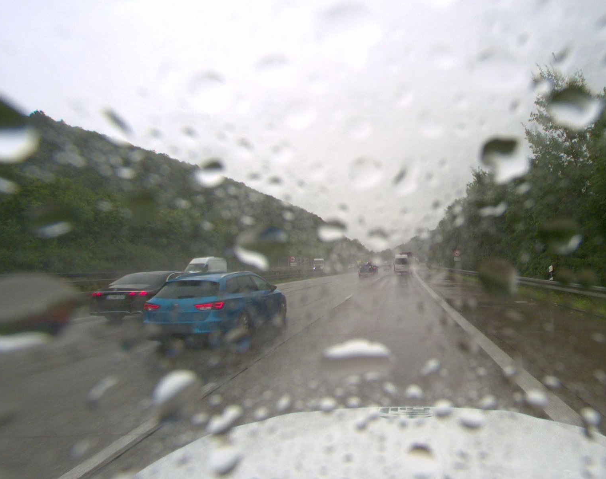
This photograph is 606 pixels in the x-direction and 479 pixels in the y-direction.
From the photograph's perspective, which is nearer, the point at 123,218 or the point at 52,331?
the point at 52,331

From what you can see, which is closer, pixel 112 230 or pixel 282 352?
pixel 282 352

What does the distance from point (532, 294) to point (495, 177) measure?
26.3 m

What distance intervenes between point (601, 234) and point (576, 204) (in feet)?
10.2

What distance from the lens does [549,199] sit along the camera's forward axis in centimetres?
1987

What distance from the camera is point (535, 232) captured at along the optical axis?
22.2 m

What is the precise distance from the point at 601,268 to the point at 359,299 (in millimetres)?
14019

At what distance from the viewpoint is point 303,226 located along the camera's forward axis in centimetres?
4652

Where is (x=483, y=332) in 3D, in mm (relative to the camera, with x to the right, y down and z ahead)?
(3782, 1927, 7436)

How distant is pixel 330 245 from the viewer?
152ft

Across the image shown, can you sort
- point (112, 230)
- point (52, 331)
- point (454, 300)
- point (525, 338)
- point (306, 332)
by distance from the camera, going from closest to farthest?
point (525, 338) < point (306, 332) < point (52, 331) < point (454, 300) < point (112, 230)

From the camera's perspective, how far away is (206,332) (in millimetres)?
6831

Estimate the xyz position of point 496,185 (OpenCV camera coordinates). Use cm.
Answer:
(1832, -511, 3390)

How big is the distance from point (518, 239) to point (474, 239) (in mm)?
20749

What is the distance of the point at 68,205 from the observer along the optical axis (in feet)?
168

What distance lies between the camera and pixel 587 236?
56.9 feet

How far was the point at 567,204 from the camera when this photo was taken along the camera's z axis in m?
18.6

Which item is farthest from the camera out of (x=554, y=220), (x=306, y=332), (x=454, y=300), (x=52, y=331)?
(x=454, y=300)

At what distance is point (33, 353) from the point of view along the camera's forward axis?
8.40 meters

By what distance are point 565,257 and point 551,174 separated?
5.34 meters

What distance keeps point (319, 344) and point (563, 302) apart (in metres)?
8.89

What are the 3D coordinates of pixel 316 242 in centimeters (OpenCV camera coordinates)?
(195, 43, 4646)

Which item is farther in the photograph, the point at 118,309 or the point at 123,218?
the point at 123,218
